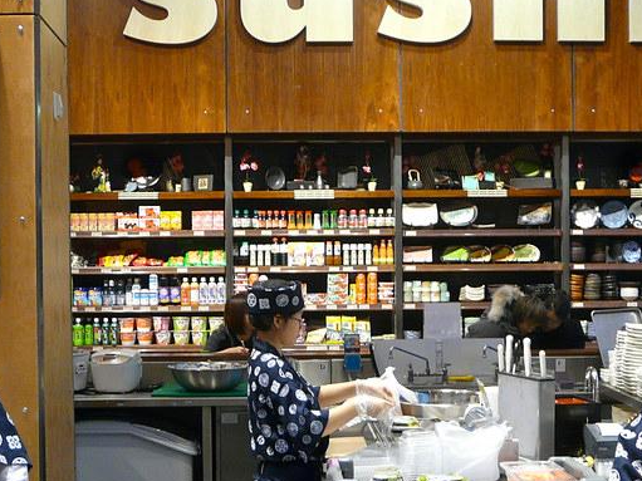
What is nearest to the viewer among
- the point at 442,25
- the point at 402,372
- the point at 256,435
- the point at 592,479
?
the point at 592,479

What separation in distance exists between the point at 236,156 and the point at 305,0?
1.30m

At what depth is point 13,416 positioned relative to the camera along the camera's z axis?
12.7 feet

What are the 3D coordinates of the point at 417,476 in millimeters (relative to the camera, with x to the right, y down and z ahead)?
(313, 769, 3501)

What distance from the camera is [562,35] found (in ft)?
25.5

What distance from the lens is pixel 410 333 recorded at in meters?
6.82

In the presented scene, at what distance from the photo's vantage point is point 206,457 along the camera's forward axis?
5973mm

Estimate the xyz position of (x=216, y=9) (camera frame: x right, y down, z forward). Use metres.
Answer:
(-0.74, -1.64, 7.54)

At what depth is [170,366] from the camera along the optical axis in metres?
6.26

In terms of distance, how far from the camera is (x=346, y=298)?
7763 millimetres

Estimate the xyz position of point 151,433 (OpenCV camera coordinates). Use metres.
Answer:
(-0.94, 1.07, 5.85)

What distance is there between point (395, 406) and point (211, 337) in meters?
2.97

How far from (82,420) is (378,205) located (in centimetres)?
314

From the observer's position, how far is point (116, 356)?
19.6ft

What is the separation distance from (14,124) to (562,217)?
5.00 m

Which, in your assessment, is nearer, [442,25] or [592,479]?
[592,479]

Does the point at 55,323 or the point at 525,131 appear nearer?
the point at 55,323

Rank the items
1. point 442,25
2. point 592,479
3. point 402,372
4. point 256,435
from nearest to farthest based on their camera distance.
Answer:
point 592,479
point 256,435
point 402,372
point 442,25

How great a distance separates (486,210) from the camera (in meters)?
8.39

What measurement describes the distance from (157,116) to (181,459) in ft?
8.84

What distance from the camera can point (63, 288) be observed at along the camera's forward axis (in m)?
4.31

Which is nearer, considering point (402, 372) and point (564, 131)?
point (402, 372)

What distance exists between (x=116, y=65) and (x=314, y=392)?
160 inches
